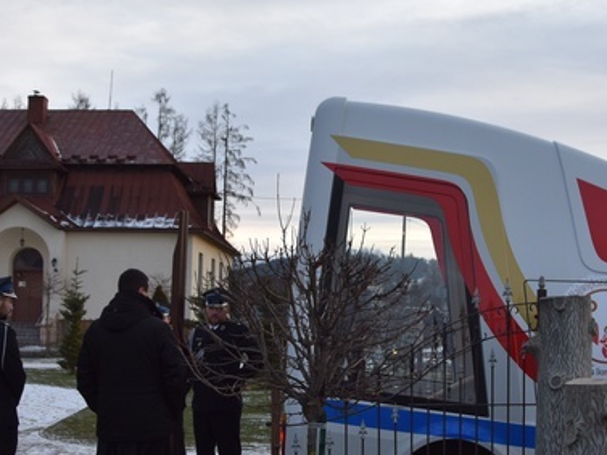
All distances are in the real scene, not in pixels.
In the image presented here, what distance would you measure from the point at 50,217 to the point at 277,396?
3941 cm

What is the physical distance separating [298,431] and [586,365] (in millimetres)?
2227

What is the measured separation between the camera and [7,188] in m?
46.1

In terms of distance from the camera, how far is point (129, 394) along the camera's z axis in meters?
7.11

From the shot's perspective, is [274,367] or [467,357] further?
[467,357]

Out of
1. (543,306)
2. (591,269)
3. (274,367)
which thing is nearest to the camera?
(274,367)

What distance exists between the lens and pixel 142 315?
286 inches

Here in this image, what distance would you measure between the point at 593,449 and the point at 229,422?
5226 millimetres

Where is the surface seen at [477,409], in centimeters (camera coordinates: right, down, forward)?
(122, 128, 720)

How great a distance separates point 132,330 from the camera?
7193 millimetres

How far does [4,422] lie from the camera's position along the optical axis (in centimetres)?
758

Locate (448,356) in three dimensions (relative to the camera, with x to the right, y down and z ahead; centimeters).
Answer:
(98, 87, 695)

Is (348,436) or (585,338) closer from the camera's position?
(585,338)

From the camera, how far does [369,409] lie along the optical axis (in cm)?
716

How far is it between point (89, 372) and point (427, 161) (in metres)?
2.78

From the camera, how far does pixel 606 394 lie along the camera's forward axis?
4239mm

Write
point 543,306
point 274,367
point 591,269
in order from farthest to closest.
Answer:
point 591,269
point 543,306
point 274,367

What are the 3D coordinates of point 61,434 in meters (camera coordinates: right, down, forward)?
(-3.47, 3.00, 15.30)

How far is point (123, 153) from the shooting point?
4666 centimetres

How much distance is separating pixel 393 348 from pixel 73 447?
352 inches

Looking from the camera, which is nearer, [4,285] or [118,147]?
[4,285]

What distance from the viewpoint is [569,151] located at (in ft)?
24.5

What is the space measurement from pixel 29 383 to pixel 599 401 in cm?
1954
